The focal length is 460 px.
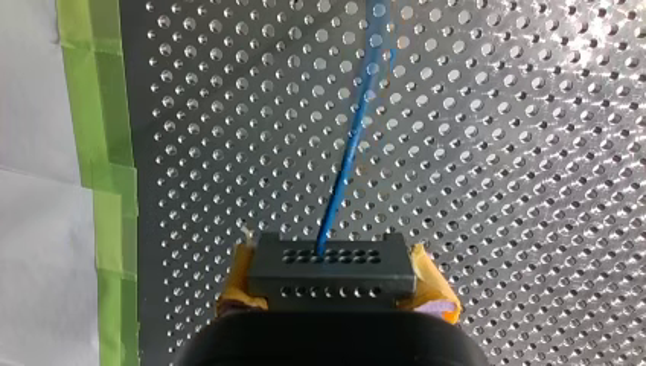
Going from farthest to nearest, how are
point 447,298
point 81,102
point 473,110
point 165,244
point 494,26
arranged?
point 165,244
point 81,102
point 473,110
point 494,26
point 447,298

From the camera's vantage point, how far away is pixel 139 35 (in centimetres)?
35.3

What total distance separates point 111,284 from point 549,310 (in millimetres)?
403

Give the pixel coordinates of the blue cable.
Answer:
[349,156]

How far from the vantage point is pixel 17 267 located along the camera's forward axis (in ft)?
1.491

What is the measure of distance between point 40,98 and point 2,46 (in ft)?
0.157

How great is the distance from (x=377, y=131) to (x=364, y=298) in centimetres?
25.8

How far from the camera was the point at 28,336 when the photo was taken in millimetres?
489

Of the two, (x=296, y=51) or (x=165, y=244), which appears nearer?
(x=296, y=51)

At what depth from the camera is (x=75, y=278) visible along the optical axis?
447 millimetres

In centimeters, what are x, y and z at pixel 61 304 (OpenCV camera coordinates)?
(-26.4, 10.9, 46.3)

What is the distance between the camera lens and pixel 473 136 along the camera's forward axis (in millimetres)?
355

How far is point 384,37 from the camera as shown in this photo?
1.097 feet

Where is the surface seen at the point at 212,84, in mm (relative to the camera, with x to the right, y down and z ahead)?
(-88, -87, 360)

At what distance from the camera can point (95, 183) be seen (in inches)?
15.91

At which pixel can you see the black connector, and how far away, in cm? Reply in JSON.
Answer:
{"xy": [328, 267], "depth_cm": 11.7}

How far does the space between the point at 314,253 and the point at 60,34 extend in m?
0.342

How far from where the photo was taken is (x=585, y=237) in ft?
1.230

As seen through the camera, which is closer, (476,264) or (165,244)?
(476,264)
